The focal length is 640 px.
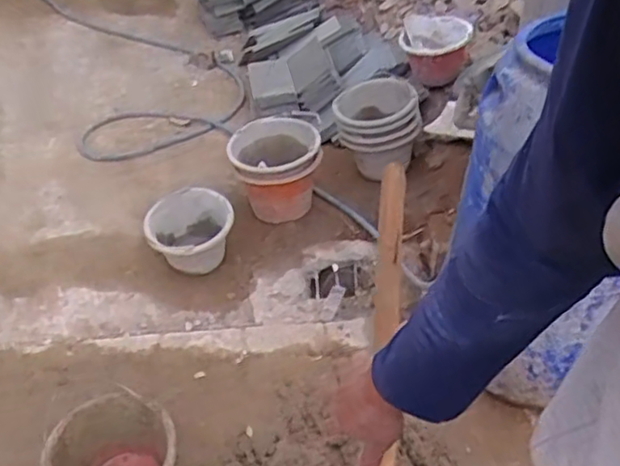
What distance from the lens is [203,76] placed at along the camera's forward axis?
2.60 metres

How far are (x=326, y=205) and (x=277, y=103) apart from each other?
0.45 metres

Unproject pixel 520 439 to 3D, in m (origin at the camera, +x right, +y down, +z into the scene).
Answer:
(0.447, 0.438, 1.355)

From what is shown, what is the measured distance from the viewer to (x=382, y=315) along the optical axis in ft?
2.57

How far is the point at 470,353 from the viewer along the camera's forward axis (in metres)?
0.51

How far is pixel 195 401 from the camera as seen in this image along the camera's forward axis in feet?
4.74

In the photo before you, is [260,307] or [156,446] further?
[260,307]

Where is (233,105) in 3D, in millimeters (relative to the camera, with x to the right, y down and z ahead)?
(-292, -483, 2418)

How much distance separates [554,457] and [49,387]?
1.40 meters

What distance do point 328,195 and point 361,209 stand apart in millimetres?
122

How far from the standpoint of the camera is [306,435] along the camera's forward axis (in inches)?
53.71

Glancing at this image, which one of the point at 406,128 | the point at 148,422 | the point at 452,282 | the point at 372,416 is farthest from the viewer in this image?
the point at 406,128

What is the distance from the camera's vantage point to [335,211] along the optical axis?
1.99 metres

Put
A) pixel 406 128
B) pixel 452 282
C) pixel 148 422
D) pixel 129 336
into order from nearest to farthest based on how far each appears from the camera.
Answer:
pixel 452 282, pixel 148 422, pixel 129 336, pixel 406 128

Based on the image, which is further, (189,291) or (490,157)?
(189,291)

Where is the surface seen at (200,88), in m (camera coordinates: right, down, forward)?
(-0.440, -0.577, 2.544)

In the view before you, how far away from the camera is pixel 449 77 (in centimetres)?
214.4

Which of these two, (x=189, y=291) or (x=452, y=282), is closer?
(x=452, y=282)

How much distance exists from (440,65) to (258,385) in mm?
1257

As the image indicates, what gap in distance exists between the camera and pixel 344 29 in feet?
8.43

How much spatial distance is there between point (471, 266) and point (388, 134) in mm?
1524

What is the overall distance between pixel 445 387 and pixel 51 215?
5.890 ft

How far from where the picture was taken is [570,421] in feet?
1.15
